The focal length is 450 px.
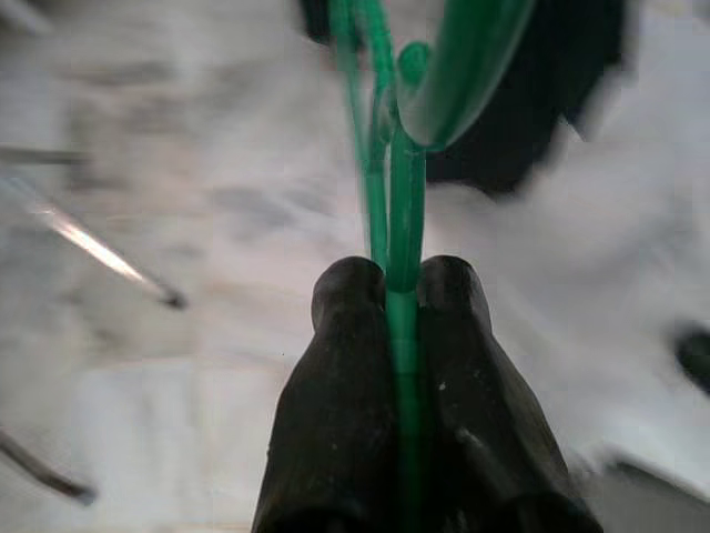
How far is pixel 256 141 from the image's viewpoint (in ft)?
2.995

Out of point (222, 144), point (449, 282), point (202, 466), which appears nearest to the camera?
point (449, 282)

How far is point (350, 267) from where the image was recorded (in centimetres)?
9.0

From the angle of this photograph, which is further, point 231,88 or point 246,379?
point 231,88

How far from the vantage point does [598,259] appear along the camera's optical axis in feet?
2.714

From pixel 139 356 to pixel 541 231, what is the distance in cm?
80.4

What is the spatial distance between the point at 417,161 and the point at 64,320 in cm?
102.2

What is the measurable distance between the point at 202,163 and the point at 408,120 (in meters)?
0.929

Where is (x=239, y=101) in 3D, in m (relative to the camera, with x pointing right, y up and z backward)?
(-0.252, 0.357, -0.948)

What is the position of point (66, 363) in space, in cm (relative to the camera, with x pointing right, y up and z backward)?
(-57.6, -18.6, -87.6)

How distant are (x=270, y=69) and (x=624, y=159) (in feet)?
2.424

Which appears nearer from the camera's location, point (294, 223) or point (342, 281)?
point (342, 281)

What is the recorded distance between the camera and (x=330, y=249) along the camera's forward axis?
0.836m

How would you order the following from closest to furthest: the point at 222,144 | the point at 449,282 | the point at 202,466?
the point at 449,282 → the point at 202,466 → the point at 222,144

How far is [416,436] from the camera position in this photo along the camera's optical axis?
0.064 meters

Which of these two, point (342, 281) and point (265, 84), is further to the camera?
point (265, 84)

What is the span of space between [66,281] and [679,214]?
3.987 ft

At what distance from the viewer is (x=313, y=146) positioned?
88.7cm

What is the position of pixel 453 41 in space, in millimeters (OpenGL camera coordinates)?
(15, 36, -70)

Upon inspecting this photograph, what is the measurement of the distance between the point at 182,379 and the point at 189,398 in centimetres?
3.7

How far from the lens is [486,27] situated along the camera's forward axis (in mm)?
65

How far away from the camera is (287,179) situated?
34.68 inches

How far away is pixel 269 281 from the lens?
0.842 metres
